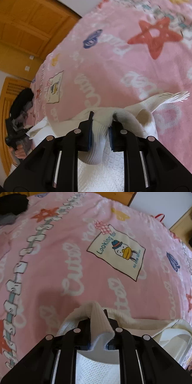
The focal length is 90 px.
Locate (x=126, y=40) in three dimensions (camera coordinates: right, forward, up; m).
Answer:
(0.087, 0.219, 0.160)

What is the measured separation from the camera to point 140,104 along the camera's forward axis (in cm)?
15.3

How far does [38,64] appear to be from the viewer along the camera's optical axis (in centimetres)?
139.3

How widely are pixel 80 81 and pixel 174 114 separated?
0.29m

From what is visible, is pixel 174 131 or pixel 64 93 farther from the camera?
pixel 64 93

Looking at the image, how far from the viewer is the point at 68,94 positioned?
34.7 centimetres

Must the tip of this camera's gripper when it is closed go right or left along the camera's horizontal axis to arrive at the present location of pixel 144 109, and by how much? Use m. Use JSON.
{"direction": "right", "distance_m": 0.076}

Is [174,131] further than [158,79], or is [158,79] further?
[158,79]

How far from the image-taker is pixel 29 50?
1.14m

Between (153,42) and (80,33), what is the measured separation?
43.7 centimetres

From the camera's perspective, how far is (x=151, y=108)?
0.447 ft

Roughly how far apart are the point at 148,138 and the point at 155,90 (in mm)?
117

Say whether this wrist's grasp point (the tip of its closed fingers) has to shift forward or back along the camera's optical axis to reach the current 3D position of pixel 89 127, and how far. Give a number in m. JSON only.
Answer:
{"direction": "back", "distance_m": 0.041}

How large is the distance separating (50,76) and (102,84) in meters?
0.47

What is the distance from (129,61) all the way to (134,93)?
3.35 inches

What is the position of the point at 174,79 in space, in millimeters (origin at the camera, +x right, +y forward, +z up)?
(148, 123, 29)

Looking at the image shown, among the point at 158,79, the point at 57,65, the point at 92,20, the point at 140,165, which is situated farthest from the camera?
the point at 57,65

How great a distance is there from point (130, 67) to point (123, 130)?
0.16 meters

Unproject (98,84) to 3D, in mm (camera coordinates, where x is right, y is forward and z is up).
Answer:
(6, 254, 31)

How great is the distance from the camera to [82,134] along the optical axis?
0.264 feet

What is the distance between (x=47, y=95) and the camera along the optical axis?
516mm

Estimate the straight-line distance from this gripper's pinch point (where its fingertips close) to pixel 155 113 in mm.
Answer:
98

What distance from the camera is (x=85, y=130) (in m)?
0.09

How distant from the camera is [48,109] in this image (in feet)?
1.52

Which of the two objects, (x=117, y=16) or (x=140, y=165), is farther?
(x=117, y=16)

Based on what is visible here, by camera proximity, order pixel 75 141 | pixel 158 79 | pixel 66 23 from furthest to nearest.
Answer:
pixel 66 23, pixel 158 79, pixel 75 141

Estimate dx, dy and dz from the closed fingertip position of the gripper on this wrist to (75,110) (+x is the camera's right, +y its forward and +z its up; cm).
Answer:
(-7.4, 16.3, -1.8)
